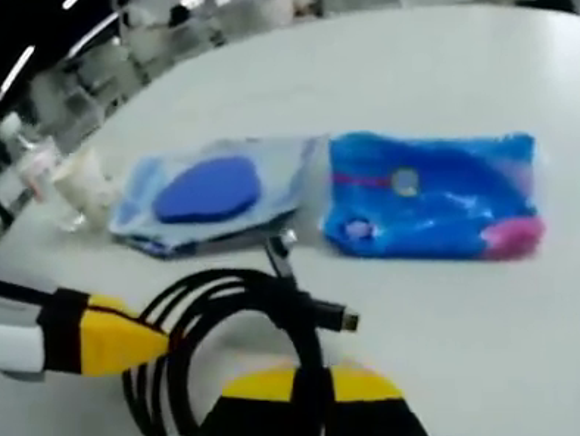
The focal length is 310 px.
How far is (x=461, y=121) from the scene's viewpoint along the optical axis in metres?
0.236

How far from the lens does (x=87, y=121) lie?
2.806 metres

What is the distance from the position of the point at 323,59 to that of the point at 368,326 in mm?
452

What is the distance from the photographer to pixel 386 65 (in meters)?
0.375

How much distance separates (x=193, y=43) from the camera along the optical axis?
104.81 inches

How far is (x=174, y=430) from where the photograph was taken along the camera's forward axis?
0.122 metres

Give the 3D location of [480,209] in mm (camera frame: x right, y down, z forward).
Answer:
(109, -6, 155)

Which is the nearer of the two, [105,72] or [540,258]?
[540,258]

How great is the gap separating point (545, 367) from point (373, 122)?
0.241m

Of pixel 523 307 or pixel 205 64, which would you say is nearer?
pixel 523 307

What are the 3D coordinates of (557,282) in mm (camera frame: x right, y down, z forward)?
(139, 32, 116)

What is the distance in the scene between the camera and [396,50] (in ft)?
1.356

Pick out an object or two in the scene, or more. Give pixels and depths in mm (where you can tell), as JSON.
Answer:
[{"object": "paper cup", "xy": [89, 187], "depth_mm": 279}, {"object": "blue pouch", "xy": [433, 198], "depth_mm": 172}, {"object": "clear bottle", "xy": [28, 165]}]

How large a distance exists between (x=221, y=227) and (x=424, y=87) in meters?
0.259

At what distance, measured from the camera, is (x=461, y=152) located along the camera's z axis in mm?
163

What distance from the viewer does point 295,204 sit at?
187mm

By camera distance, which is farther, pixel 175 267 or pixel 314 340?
pixel 175 267

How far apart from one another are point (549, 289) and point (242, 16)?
2840 millimetres
